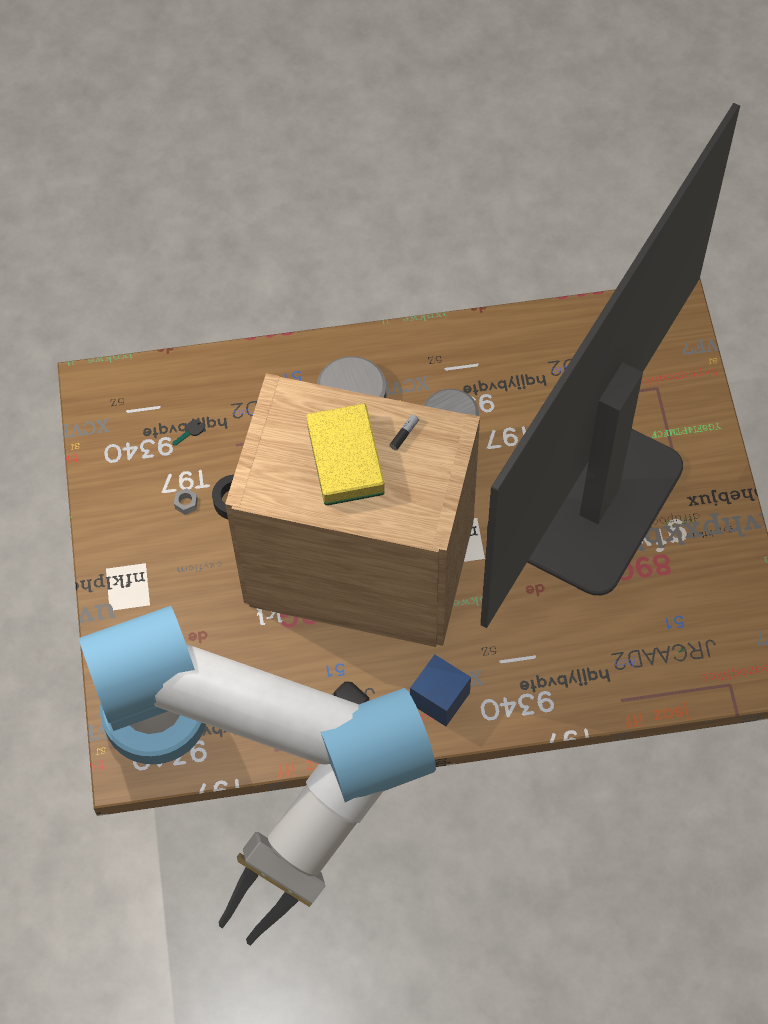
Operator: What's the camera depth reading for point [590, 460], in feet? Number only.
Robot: 7.1
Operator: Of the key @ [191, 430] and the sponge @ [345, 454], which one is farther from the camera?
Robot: key
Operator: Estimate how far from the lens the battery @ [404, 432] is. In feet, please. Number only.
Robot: 6.8
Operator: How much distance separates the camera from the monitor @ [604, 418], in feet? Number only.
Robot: 6.8
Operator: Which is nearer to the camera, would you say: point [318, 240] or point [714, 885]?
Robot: point [714, 885]
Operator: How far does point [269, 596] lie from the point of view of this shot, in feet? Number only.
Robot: 7.3
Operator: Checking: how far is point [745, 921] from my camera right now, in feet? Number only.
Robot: 8.8
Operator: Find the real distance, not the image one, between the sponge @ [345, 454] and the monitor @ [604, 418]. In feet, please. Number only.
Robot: 0.9
